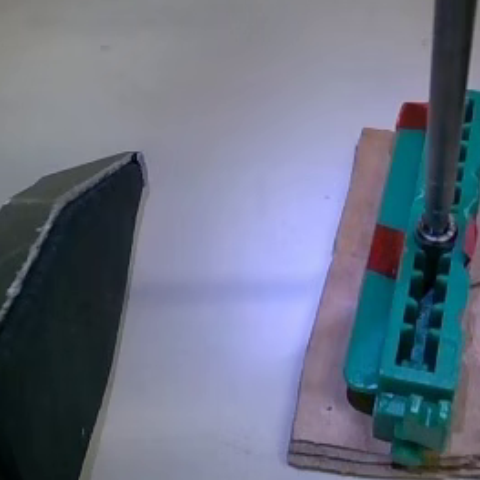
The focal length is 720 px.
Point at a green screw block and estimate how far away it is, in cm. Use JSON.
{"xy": [404, 353], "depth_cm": 8.3}
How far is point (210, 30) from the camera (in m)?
0.131
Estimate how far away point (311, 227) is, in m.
0.104
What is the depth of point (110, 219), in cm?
8.9
